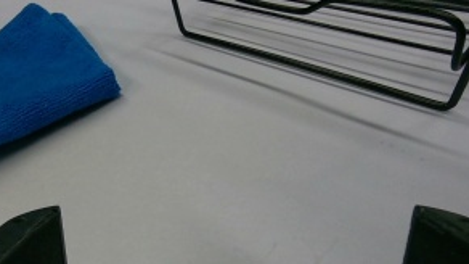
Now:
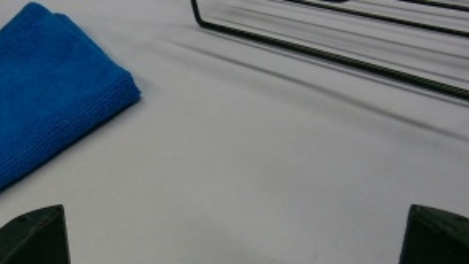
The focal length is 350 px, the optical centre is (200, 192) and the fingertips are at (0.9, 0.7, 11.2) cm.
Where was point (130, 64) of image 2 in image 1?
[117, 66]
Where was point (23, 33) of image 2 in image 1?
[22, 31]
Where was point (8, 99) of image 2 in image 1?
[2, 89]
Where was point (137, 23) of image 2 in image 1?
[125, 30]
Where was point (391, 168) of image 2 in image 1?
[350, 167]
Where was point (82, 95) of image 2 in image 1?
[65, 83]
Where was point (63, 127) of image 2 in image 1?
[42, 109]
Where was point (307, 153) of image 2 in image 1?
[275, 153]
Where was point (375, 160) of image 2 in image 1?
[336, 159]
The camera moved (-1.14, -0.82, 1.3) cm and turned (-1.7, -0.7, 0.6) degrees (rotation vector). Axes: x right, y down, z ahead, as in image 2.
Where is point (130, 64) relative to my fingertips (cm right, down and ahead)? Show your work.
In image 1: (117, 66)
Lens distortion: small
Without the rotation = (117, 66) rotated by (1.7, 0.7, -0.6) degrees = (119, 55)
Parallax in x = 119 - 130 = -11 px
Pixels from centre = 119 - 200 = -81 px
Depth = (focal length * move right - pixels from centre * move ahead) / parallax = (350 * (-1.14) - (-81) * 1.3) / (-11) = (-399 - (-105.3)) / (-11) = -293.7 / (-11) = 26.7 cm
Right of the camera = (x - centre x) * depth / focal length = (130 - 200) * 26.7 / 350 = -5.3 cm
Down from the camera = (y - centre y) * depth / focal length = (64 - 192) * 26.7 / 350 = -9.8 cm
Offset = (right, down, depth) - fingertips = (-5.3, -9.8, 26.7) - (0.9, 0.7, 11.2) = (-6.2, -10.5, 15.5) cm
Would closing now pinch that exact spot? no
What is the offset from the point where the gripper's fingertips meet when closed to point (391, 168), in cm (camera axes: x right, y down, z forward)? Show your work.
In image 1: (350, 167)
Lens distortion: small
Without the rotation = (350, 167) rotated by (1.7, 0.7, -0.6) degrees = (355, 155)
Parallax in x = 355 - 391 = -36 px
Pixels from centre = 355 - 200 = 155 px
Depth = (focal length * move right - pixels from centre * move ahead) / parallax = (350 * (-1.14) - 155 * 1.3) / (-36) = (-399 - 201.5) / (-36) = -600.5 / (-36) = 16.7 cm
Right of the camera = (x - centre x) * depth / focal length = (391 - 200) * 16.7 / 350 = 9.1 cm
Down from the camera = (y - centre y) * depth / focal length = (168 - 192) * 16.7 / 350 = -1.1 cm
Offset = (right, down, depth) - fingertips = (9.1, -1.1, 16.7) - (0.9, 0.7, 11.2) = (8.2, -1.8, 5.5) cm
Would closing now pinch that exact spot? no
